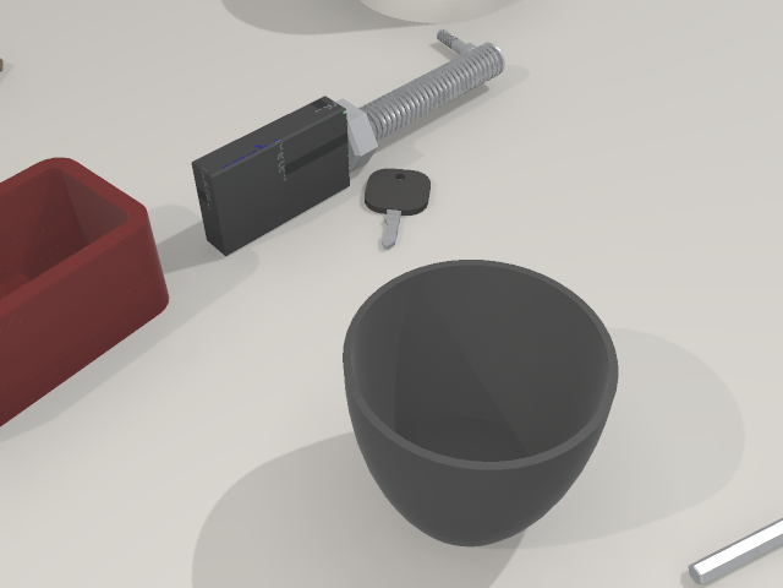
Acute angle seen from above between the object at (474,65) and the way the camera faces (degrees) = 47
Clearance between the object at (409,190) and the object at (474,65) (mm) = 6
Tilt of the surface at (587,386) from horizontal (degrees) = 84
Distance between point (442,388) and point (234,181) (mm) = 107
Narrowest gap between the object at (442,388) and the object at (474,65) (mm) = 117
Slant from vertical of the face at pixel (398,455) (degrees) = 1
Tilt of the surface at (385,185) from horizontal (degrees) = 0
